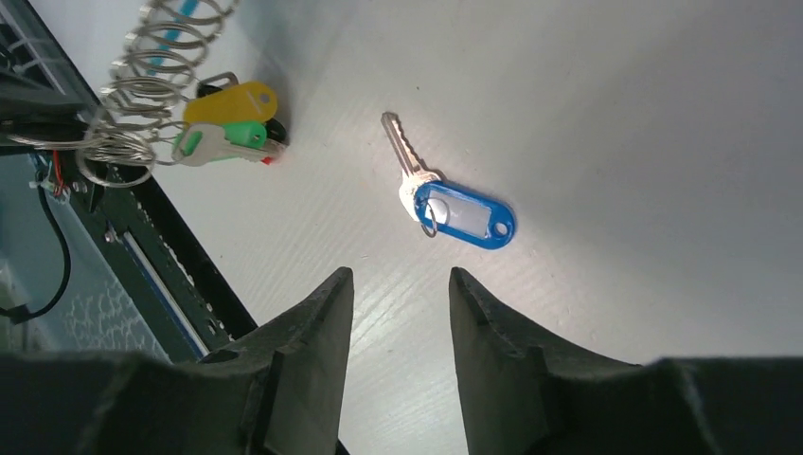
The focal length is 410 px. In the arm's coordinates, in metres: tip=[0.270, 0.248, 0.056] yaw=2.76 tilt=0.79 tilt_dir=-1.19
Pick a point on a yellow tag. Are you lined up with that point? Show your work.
Yellow tag: at (243, 103)
Spot straight below the gripper: (461, 234)
Error right in the image ≈ -0.114 m
Error up in the image ≈ 0.055 m
Image right, in the arm's axes = (cos(yaw), sin(yaw)) = (cos(2.76), sin(2.76)) = (-0.928, 0.372)
Image up, in the arm's axes = (-sin(yaw), cos(yaw)) = (-0.372, -0.928)
Move = error right · image right + error up · image up = -0.114 · (-0.928, 0.372) + 0.055 · (-0.372, -0.928) = (0.085, -0.093) m
Target = tip + move = (0.270, 0.248) + (0.085, -0.093) = (0.355, 0.155) m
Length of the move = √(0.085² + (-0.093)²) = 0.126 m
Lined up (within 0.02 m)? 0.126 ≥ 0.02, so no
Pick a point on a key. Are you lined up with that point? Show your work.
Key: at (210, 142)
Spot straight below the gripper: (461, 234)
Error right in the image ≈ -0.110 m
Error up in the image ≈ 0.039 m
Image right, in the arm's axes = (cos(yaw), sin(yaw)) = (cos(2.76), sin(2.76)) = (-0.928, 0.372)
Image up, in the arm's axes = (-sin(yaw), cos(yaw)) = (-0.372, -0.928)
Move = error right · image right + error up · image up = -0.110 · (-0.928, 0.372) + 0.039 · (-0.372, -0.928) = (0.088, -0.077) m
Target = tip + move = (0.270, 0.248) + (0.088, -0.077) = (0.358, 0.171) m
Length of the move = √(0.088² + (-0.077)²) = 0.117 m
Lined up (within 0.02 m)? 0.117 ≥ 0.02, so no
